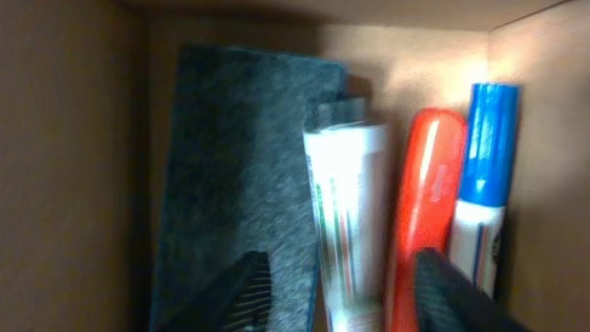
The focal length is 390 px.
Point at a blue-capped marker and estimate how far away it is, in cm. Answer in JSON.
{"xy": [479, 215], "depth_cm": 12.6}
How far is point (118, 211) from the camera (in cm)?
12.3
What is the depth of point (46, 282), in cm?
9.1
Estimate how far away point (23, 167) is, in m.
0.083
